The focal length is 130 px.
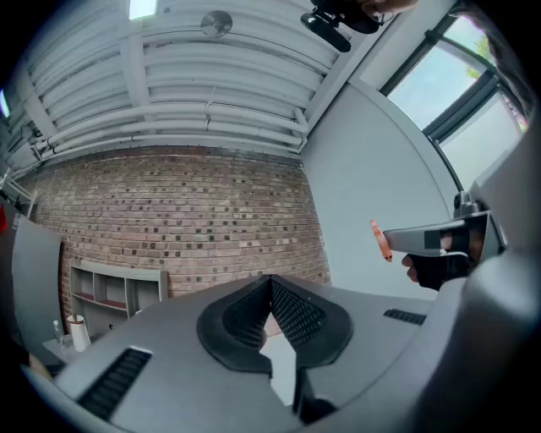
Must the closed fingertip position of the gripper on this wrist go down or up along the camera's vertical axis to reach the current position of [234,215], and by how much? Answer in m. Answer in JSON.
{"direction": "up", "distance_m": 0.050}

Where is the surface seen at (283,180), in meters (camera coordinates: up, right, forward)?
(0.370, 0.157, 1.349)

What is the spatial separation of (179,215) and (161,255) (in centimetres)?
32.9

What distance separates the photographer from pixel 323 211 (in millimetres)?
1269

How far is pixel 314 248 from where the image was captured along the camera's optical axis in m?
1.17

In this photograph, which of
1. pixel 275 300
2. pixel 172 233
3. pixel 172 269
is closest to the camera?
pixel 275 300

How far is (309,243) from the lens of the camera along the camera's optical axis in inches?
46.10

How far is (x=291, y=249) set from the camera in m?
1.08

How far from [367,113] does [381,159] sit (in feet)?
1.48

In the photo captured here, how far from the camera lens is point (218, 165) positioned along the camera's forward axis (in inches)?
45.34

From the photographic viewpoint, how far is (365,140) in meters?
0.83

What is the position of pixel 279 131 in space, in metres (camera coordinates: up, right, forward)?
(0.925, 0.115, 1.273)

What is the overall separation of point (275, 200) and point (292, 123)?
75.5 centimetres

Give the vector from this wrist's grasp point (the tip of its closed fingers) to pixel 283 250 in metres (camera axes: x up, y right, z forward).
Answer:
(-0.252, 0.115, 0.948)

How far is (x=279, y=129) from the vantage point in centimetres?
124.8

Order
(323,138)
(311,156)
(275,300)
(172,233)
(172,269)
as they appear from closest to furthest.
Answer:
(275,300), (172,269), (172,233), (323,138), (311,156)

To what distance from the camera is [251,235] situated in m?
1.01

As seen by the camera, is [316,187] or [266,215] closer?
[266,215]

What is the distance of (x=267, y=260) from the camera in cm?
98.3

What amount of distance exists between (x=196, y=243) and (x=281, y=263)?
0.68 m

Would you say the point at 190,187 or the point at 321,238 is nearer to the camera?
the point at 190,187

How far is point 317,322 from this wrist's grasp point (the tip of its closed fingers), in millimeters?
62

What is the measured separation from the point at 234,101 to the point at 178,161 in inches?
32.79

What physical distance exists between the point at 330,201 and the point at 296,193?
1.210 feet

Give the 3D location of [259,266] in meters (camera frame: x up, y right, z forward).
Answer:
(-0.400, -0.076, 0.941)

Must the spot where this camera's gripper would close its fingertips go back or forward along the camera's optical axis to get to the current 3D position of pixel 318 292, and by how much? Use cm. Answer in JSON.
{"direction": "back", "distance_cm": 4.1}

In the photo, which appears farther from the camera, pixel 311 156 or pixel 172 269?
pixel 311 156
